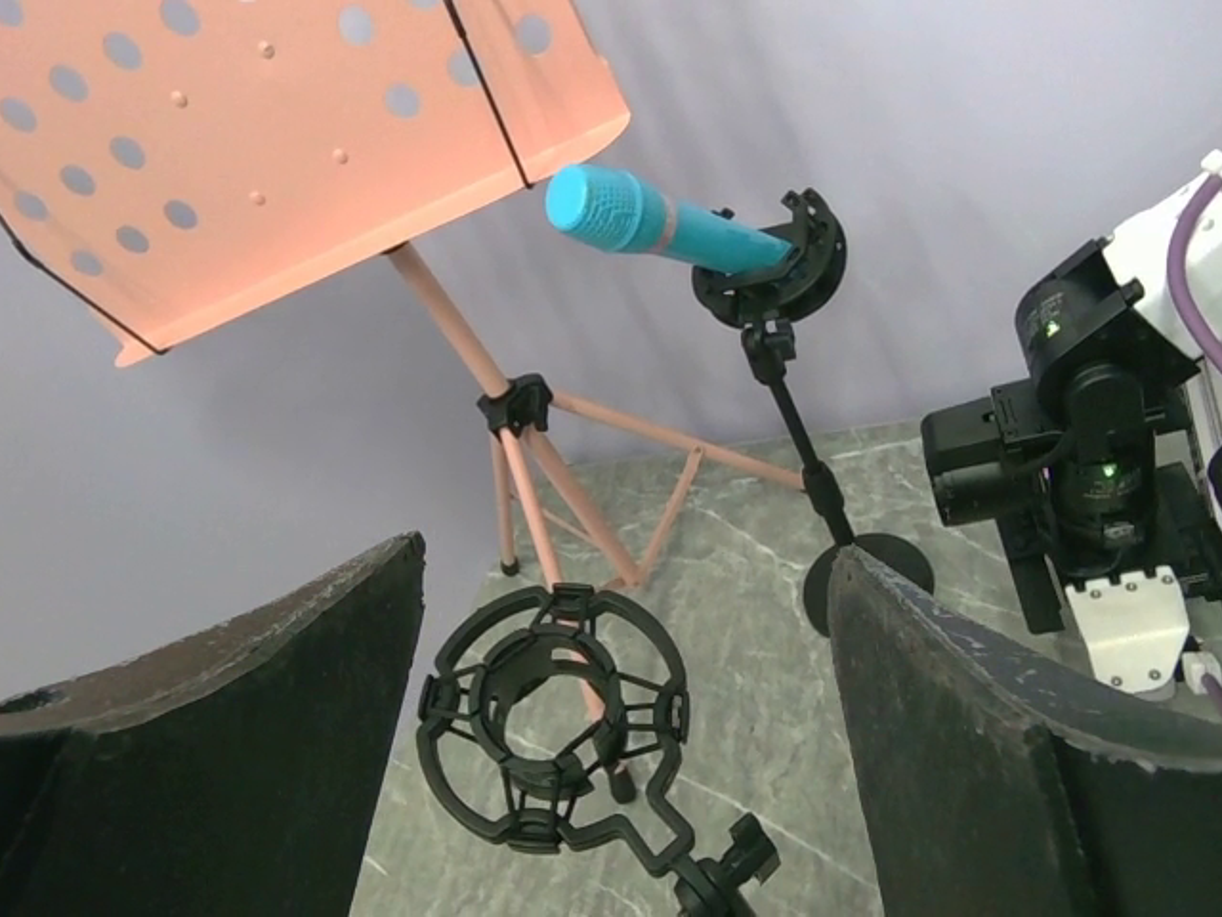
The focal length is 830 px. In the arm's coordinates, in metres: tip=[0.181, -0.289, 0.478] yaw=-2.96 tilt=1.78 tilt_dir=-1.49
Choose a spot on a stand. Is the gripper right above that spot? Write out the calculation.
Stand: pixel (758, 300)
Spot straight below the gripper: below the picture
Gap right in the picture ≈ 0.001 m
Gap up in the picture ≈ 0.395 m
Picture right, in the arm's axes = (cos(yaw), sin(yaw)) = (cos(-2.96), sin(-2.96)) = (-0.984, -0.181)
Picture up, in the arm's axes = (-sin(yaw), cos(yaw)) = (0.181, -0.984)
Move = gap right · picture right + gap up · picture up = 0.001 · (-0.984, -0.181) + 0.395 · (0.181, -0.984) = (0.071, -0.389) m
Target = tip + move = (0.181, -0.289) + (0.071, -0.389) = (0.252, -0.678) m
Distance to move = √(0.071² + (-0.389)²) = 0.395 m
Lined up (within 0.02 m)? 0.395 ≥ 0.02, so no
